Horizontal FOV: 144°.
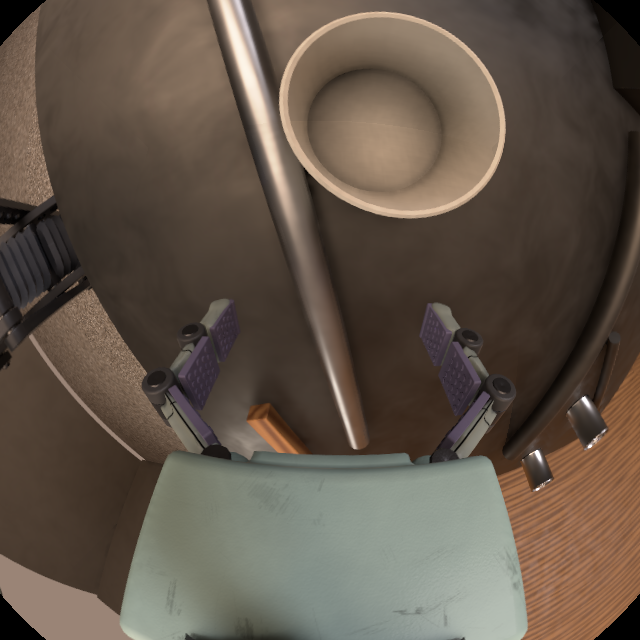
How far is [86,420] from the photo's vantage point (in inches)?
83.14

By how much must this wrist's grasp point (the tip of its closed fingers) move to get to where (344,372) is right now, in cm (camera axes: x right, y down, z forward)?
(1.3, 4.2, 5.3)

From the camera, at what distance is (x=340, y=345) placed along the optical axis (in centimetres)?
18.0

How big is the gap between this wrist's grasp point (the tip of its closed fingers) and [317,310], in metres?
0.02

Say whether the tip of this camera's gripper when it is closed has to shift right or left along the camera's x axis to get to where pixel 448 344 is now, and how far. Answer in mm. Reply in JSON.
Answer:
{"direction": "right", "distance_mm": 57}

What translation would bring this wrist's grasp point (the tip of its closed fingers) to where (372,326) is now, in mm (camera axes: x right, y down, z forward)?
(36, 7, 58)

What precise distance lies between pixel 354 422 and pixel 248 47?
296mm

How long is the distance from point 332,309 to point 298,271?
35 mm

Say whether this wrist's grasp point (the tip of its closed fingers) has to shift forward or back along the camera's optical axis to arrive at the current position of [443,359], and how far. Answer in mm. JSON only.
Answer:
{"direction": "back", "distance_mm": 21}

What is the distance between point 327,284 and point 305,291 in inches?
0.56

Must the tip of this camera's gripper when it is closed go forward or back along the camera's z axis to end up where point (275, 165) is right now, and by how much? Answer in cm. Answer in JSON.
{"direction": "back", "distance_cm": 2.7}

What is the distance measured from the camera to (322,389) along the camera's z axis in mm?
241

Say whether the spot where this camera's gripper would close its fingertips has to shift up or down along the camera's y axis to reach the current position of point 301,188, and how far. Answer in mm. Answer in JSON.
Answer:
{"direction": "up", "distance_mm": 69}

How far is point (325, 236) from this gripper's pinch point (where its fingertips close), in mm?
56

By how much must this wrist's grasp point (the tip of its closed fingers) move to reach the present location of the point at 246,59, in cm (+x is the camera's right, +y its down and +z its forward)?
(-4.4, -13.3, -6.3)

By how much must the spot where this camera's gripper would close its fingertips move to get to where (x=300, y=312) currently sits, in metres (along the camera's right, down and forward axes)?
(-0.021, -0.004, 0.053)

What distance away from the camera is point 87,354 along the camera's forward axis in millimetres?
1509

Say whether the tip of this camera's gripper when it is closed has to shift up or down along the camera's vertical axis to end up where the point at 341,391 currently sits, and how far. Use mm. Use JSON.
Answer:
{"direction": "down", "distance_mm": 61}

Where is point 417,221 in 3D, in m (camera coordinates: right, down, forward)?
(0.064, -0.065, 0.150)

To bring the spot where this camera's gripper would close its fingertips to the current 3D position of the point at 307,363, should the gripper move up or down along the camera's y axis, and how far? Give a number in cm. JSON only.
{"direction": "down", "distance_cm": 4.0}
